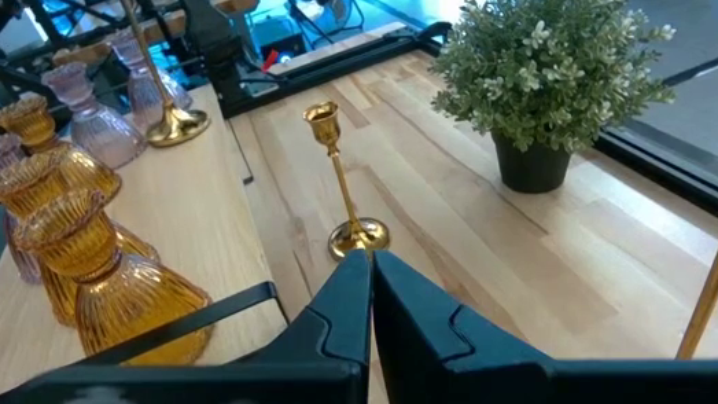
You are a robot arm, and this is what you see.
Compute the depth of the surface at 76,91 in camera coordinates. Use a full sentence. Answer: Measured from the camera, the surface at 76,91 is 15.1 in away.
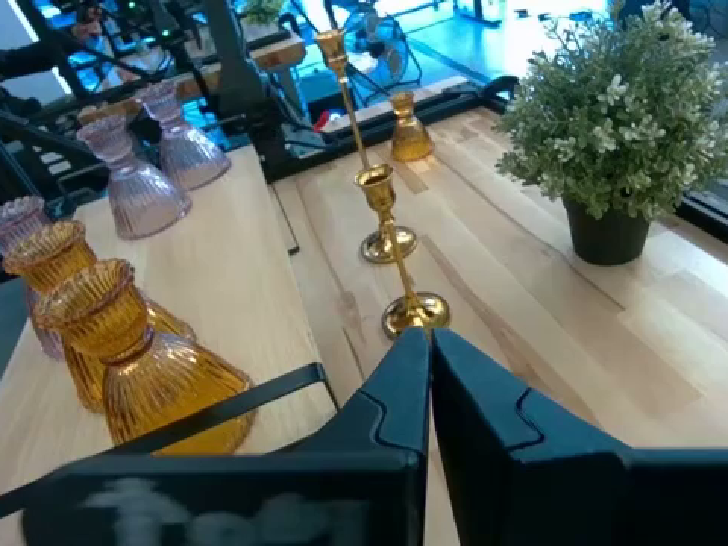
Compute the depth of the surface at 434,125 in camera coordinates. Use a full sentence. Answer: Measured from the camera, the surface at 434,125 is 32.8 in away.
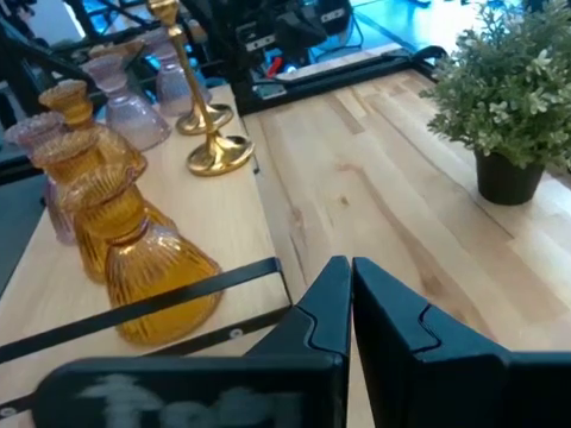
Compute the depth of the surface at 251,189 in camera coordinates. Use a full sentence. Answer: Measured from the camera, the surface at 251,189 is 12.7 in away.
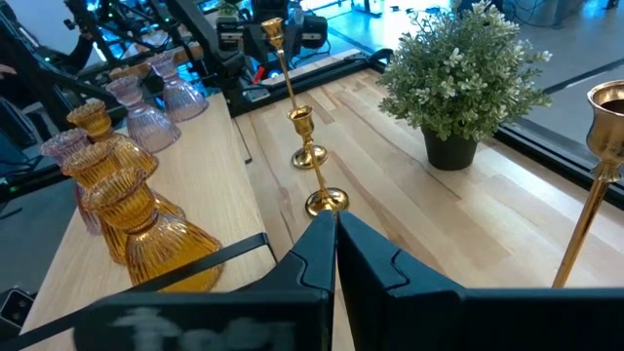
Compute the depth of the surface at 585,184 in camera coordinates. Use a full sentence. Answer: Measured from the camera, the surface at 585,184 is 15.4 in away.
